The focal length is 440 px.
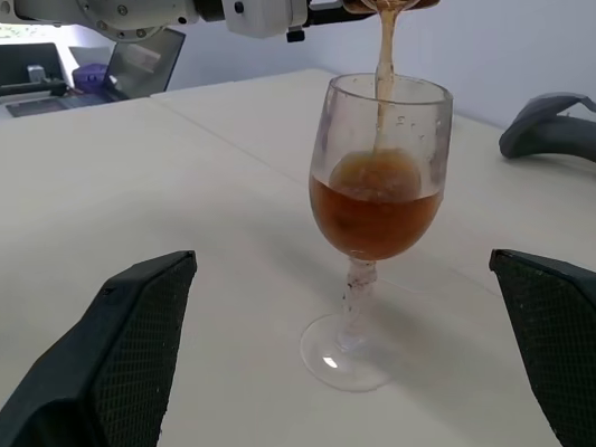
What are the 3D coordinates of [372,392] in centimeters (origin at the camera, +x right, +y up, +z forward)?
(4.5, -10.2, 26.3)

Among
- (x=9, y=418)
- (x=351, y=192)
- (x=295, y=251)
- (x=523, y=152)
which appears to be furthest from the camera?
(x=523, y=152)

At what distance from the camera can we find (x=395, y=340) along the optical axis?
297mm

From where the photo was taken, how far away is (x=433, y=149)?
19.7 cm

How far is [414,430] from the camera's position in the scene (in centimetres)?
24.3

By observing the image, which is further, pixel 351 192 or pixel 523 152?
pixel 523 152

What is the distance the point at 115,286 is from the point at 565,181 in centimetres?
57.0

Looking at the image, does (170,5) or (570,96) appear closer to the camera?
(170,5)

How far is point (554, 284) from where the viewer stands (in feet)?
0.258

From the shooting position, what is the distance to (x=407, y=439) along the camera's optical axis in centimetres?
23.8

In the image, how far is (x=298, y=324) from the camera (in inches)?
12.02

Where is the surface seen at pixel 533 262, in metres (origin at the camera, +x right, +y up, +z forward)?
(0.047, -0.008, 0.087)

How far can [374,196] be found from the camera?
0.650 ft

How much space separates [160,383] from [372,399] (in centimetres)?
20.6

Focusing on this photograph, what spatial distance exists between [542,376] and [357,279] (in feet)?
0.554

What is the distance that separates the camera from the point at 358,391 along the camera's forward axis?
26.2 cm

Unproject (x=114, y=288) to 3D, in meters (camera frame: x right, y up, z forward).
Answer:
(-0.032, -0.011, 0.076)

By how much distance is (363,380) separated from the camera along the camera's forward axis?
26.9 centimetres

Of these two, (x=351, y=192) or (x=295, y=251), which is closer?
(x=351, y=192)

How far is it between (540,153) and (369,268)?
17.03 inches

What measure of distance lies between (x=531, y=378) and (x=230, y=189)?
40.4 centimetres

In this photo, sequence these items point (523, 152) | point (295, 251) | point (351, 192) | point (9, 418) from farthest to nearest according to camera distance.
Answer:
point (523, 152)
point (295, 251)
point (351, 192)
point (9, 418)

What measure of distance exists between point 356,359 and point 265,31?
20.4 cm
